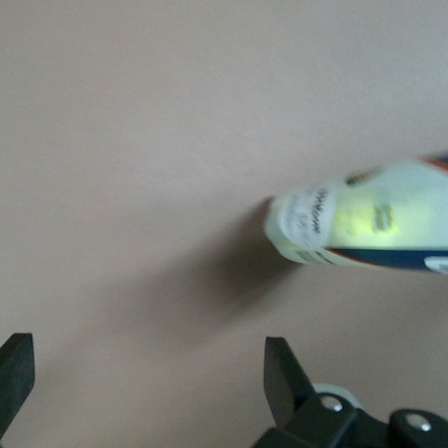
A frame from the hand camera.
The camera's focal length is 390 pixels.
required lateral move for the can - right
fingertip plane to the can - 6.0 centimeters
